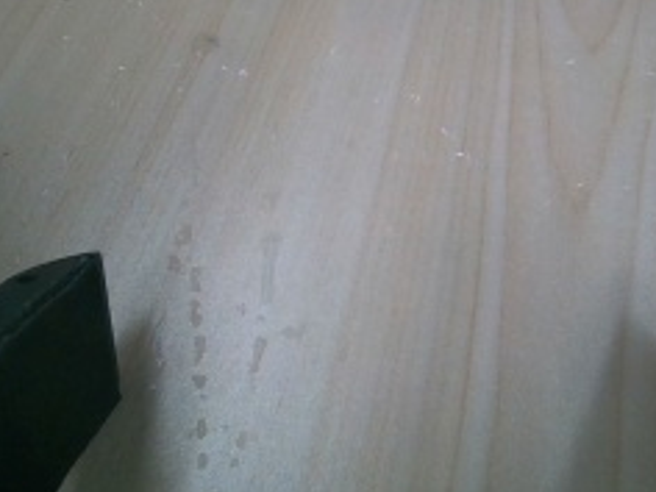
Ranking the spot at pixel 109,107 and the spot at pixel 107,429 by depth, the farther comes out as the spot at pixel 109,107.
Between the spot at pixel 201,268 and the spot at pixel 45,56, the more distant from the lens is the spot at pixel 45,56.
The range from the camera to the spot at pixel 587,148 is 12 cm.
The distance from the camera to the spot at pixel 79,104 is 12 cm.
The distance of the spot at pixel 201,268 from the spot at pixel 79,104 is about 5 cm.
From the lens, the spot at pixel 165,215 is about 11 cm away.
